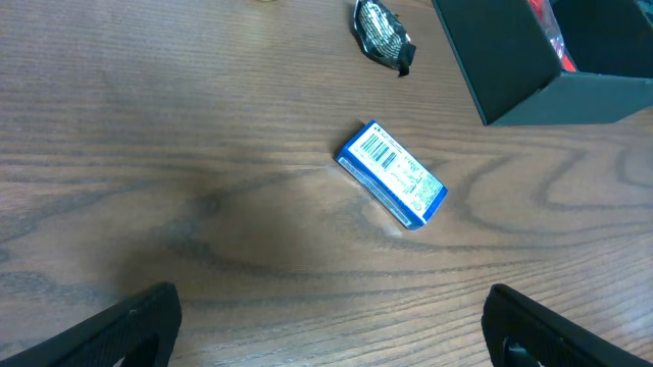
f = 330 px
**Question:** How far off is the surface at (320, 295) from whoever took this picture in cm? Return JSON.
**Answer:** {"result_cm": 20.3}

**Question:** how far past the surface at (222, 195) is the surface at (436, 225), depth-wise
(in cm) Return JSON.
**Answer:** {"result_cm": 4.5}

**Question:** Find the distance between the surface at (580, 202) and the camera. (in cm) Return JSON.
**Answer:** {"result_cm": 31.9}

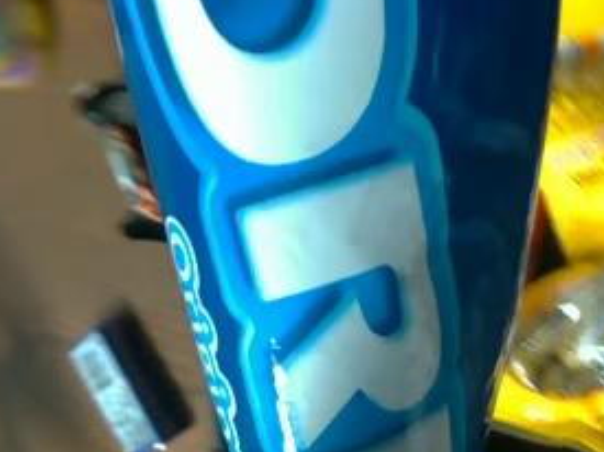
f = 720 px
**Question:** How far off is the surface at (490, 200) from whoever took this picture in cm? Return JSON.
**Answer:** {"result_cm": 6.2}

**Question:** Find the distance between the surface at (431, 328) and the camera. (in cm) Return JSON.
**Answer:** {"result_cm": 6.1}

